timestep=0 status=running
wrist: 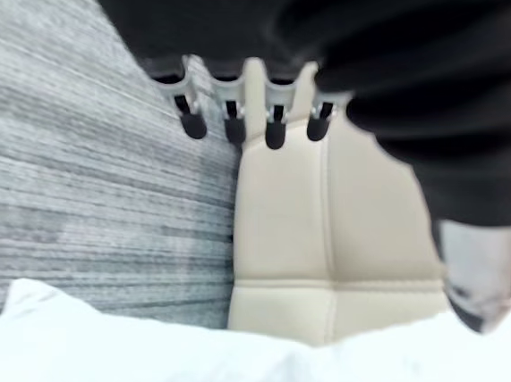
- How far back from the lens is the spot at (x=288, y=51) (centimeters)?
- ~6.5 cm.
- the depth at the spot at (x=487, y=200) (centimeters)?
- ~7.8 cm.
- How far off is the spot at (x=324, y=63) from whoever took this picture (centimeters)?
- ~6.4 cm.
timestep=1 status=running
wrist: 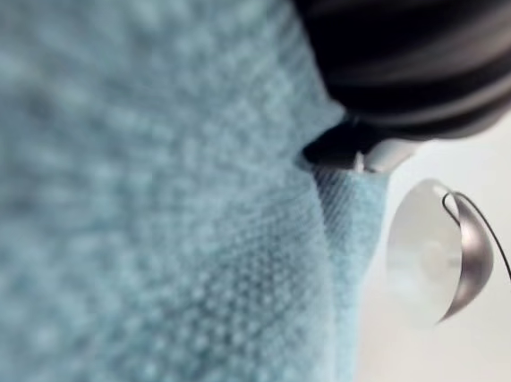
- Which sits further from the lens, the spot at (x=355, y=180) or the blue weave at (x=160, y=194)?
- The spot at (x=355, y=180).
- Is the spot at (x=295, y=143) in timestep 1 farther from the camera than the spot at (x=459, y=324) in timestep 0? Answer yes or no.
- No.
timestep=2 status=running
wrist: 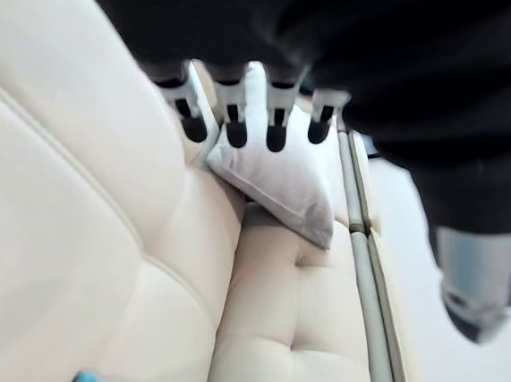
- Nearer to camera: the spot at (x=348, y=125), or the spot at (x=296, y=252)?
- The spot at (x=348, y=125).
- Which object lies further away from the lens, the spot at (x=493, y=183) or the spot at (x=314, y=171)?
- The spot at (x=314, y=171).
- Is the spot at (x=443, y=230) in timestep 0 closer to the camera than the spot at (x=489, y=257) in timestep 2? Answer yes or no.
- No.
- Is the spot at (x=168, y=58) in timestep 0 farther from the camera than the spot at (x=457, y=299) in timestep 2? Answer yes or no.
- No.
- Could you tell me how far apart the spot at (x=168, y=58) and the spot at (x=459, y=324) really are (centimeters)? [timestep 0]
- ~18.5 cm.
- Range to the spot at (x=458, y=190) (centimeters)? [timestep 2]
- ~5.6 cm.
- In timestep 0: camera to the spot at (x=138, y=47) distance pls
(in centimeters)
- ~7.8 cm.
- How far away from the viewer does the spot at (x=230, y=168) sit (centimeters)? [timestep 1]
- ~5.6 cm.
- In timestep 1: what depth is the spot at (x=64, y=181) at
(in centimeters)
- ~4.1 cm.
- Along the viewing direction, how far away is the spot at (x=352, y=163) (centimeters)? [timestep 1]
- ~6.8 cm.
